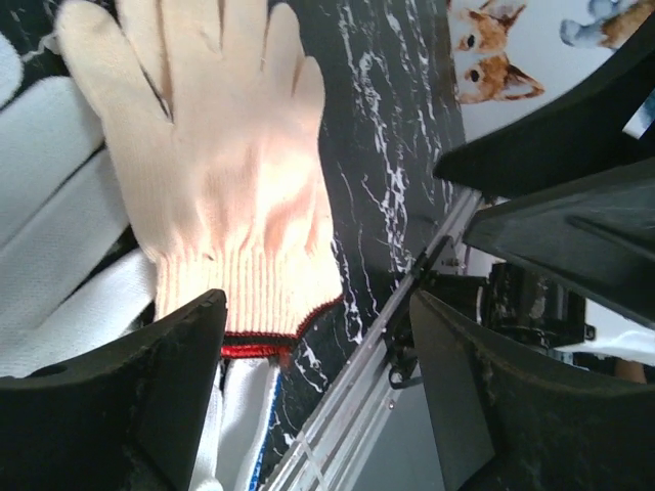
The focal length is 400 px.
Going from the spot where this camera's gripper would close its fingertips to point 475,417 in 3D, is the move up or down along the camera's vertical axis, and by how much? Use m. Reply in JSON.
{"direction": "down", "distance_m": 0.019}

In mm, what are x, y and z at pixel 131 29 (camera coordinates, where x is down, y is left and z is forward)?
(-94, 80, 169)

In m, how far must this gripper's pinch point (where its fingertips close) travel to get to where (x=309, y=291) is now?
0.115

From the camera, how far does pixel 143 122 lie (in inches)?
6.57

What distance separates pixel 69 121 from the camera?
0.151 metres

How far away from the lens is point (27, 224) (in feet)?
0.463

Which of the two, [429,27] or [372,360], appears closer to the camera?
[372,360]

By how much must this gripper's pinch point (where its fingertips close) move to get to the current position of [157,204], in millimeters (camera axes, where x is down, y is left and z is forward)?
(-38, 69, 22)

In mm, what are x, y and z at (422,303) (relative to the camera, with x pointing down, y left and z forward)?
(18, -35, 136)

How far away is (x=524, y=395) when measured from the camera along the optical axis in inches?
2.65

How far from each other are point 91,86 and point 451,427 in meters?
0.172

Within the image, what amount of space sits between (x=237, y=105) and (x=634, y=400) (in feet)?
0.678

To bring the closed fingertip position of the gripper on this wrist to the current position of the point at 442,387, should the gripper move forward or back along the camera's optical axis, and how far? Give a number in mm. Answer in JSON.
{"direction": "back", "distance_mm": 36}

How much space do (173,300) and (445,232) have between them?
16.29 inches

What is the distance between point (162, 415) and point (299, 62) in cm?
23.2

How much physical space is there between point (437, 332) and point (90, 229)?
0.136 m

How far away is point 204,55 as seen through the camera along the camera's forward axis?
19.9 centimetres

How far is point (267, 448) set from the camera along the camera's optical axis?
0.253 m

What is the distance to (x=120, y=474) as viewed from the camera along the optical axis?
0.250 ft

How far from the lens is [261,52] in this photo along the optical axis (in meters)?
0.230

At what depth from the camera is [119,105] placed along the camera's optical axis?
0.520 feet

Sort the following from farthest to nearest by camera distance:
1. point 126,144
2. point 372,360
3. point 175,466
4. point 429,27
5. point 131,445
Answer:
1. point 429,27
2. point 372,360
3. point 126,144
4. point 175,466
5. point 131,445

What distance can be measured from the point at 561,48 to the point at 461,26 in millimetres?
138

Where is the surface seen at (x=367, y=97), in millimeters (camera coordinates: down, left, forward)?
(-132, -42, 347)

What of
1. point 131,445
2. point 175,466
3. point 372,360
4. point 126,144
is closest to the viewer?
point 131,445

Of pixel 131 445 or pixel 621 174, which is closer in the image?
pixel 131 445

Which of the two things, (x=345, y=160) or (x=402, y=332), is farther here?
(x=402, y=332)
